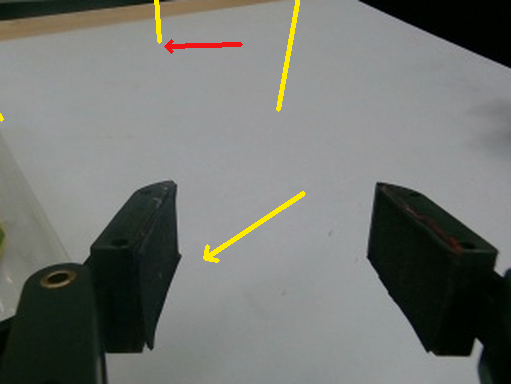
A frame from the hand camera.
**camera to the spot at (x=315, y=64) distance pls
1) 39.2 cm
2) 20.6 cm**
1) 39.2 cm

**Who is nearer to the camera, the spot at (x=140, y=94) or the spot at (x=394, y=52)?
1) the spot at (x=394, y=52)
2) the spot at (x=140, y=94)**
2) the spot at (x=140, y=94)

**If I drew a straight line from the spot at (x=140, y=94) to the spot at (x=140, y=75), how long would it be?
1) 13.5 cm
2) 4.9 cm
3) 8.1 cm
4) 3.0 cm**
4) 3.0 cm

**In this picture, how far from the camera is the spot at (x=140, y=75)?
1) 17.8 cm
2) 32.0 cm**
2) 32.0 cm

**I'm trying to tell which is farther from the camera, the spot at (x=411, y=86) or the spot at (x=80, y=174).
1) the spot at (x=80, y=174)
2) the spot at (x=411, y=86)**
2) the spot at (x=411, y=86)

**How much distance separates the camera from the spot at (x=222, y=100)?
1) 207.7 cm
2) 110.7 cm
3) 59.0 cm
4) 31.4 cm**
4) 31.4 cm

